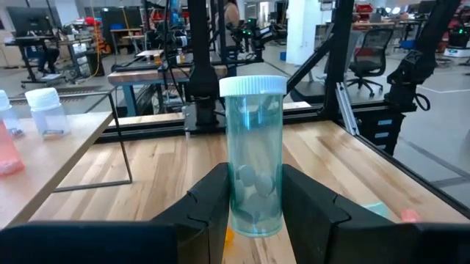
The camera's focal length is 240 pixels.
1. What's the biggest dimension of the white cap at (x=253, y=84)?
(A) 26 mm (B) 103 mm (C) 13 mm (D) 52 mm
(A)
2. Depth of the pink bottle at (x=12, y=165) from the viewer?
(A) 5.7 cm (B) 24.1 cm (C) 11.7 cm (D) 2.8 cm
(B)
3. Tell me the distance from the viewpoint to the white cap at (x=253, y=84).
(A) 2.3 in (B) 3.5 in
(B)
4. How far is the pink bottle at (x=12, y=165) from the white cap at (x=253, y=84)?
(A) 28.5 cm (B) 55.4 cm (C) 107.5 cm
(A)
